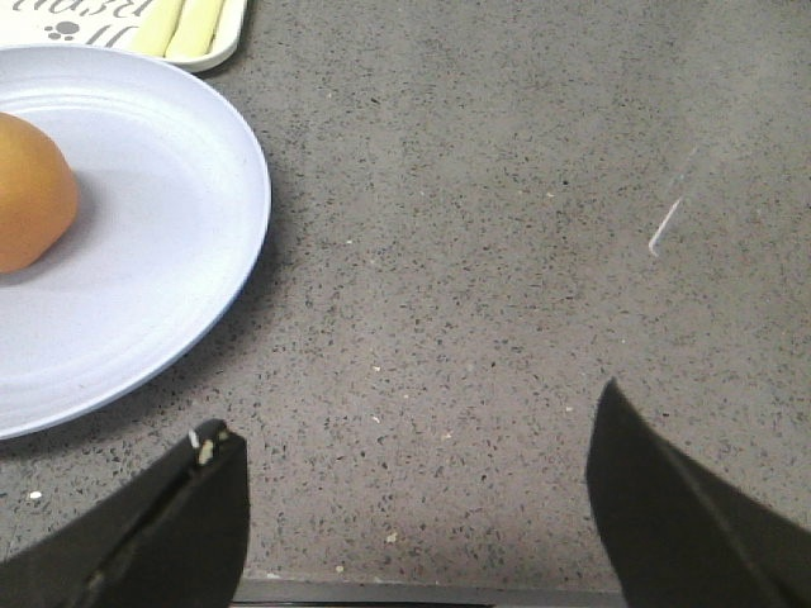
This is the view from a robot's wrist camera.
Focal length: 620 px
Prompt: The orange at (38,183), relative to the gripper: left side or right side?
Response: left

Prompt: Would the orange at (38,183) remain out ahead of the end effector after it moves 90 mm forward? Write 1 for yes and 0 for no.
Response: 1

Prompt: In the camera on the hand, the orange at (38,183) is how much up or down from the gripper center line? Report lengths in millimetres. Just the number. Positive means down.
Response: -20

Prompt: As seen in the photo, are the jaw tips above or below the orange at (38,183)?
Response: below

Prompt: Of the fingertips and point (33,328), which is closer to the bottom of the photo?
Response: the fingertips

